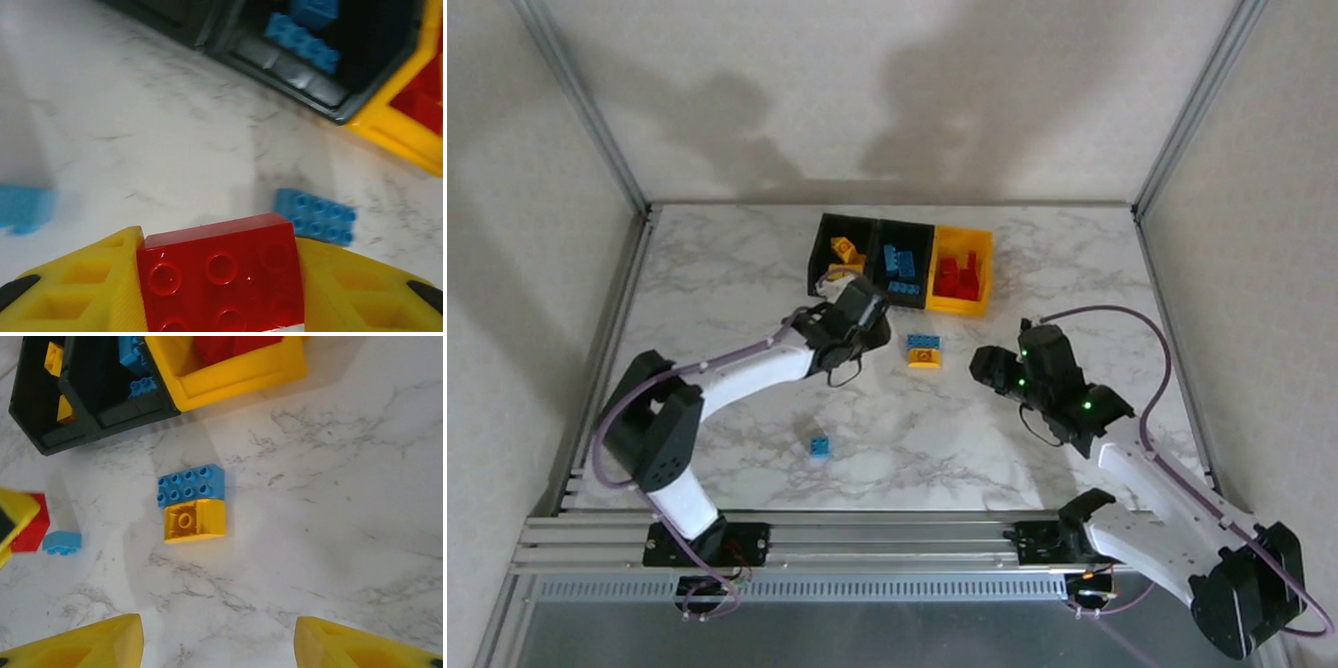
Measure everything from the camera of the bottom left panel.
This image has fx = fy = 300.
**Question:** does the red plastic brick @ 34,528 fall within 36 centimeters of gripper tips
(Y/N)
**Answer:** Y

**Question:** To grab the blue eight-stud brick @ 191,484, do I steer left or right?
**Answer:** left

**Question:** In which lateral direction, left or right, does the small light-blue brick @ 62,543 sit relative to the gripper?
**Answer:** left

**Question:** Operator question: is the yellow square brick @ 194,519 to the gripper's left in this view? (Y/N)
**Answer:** Y

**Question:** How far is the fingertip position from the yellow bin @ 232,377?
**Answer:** 21.1 centimeters

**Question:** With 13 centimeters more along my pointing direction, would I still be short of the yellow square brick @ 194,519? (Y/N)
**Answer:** Y

